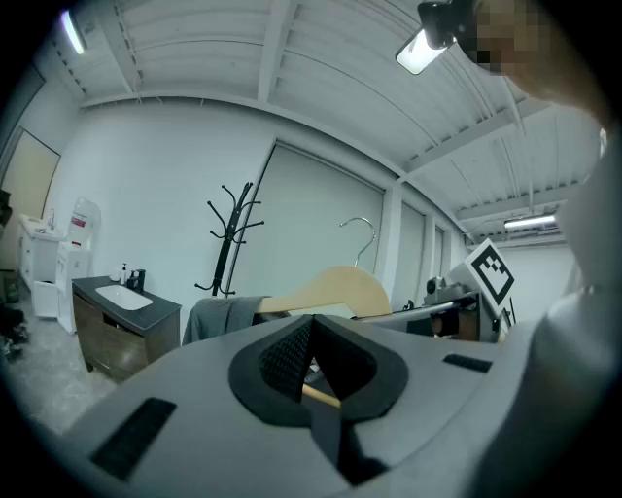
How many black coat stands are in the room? There is one black coat stand.
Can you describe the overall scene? This is a wide, fisheye view of a room with pale walls and a white ribbed ceiling. A light wooden clothes hanger with grey fabric on it is just beyond the grey and black gripper in the foreground. A black coat stand and a dark-topped sink cabinet are farther back on the left.
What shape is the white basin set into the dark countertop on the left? It is roughly rectangular with rounded corners.
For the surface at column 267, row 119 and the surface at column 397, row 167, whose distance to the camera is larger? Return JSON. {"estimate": "surface at column 397, row 167"}
